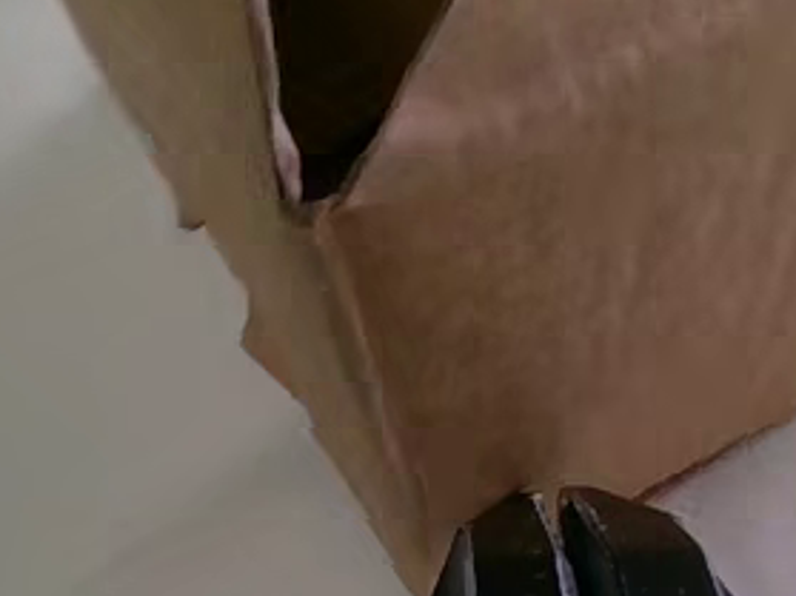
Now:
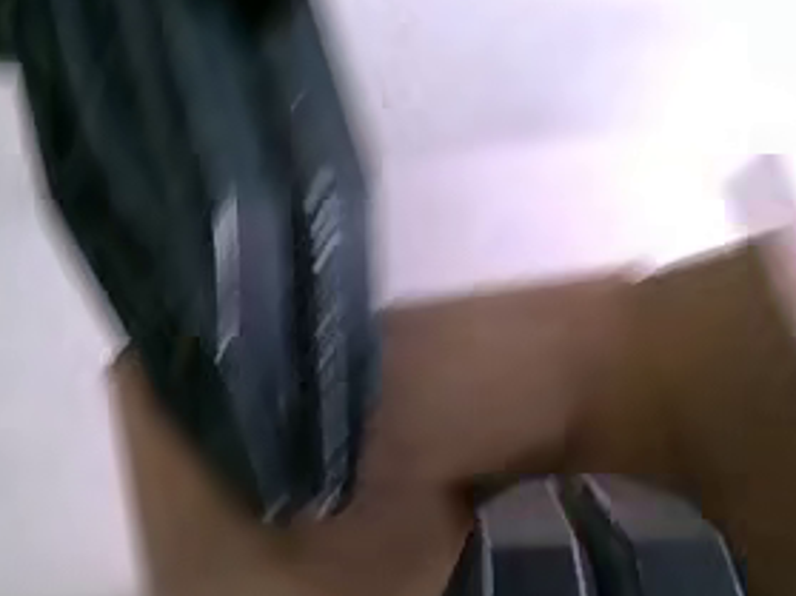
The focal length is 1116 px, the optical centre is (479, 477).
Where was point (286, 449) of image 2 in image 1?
moved
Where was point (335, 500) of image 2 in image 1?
moved
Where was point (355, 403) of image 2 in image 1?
moved
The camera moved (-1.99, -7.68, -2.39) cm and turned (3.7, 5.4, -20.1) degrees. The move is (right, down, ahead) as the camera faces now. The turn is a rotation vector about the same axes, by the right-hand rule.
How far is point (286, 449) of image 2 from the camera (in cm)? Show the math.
Same point in image 1: it moved, so can't triangulate
Depth by eye: about 10.5 cm
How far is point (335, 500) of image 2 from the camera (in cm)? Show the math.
Same point in image 1: it moved, so can't triangulate
Depth by eye: about 10.5 cm
